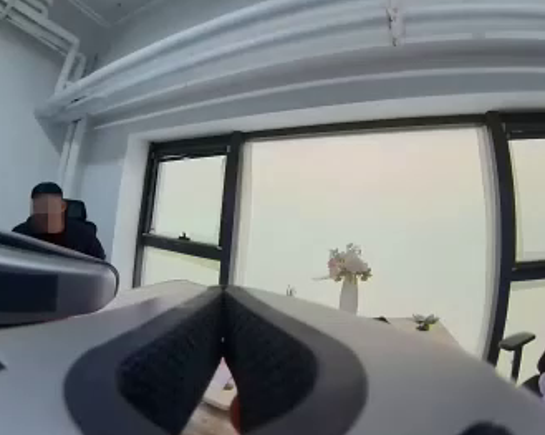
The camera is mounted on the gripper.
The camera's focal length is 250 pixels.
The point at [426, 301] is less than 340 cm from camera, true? Yes
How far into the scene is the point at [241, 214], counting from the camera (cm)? About 178.3 cm
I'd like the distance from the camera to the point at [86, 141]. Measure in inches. About 81.0 in
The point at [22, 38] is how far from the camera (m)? About 1.284 m
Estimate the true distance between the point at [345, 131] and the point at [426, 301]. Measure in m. About 1.123 m
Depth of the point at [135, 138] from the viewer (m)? About 1.896 m
